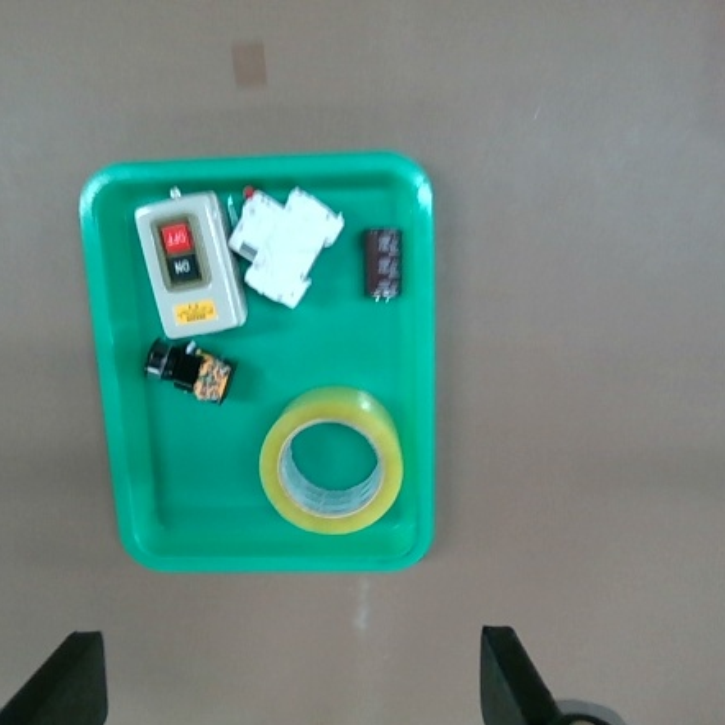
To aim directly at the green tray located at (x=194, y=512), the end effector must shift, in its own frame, down.
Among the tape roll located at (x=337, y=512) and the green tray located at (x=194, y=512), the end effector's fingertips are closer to the tape roll.
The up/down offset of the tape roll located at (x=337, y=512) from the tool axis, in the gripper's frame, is 5.6 cm down.
